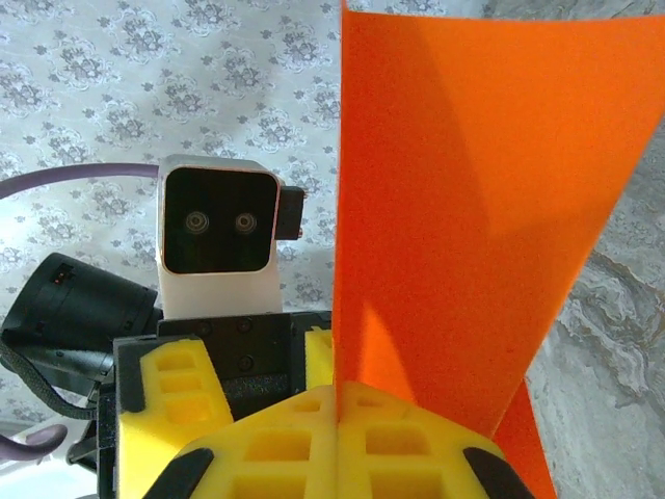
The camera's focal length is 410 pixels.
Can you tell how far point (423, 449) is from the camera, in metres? 0.068 metres
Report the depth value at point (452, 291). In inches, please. 4.0 inches
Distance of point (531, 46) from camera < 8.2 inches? yes
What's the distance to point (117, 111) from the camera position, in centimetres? 53.4 centimetres
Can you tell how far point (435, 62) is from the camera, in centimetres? 9.3 centimetres
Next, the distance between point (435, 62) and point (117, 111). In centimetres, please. 55.7 centimetres
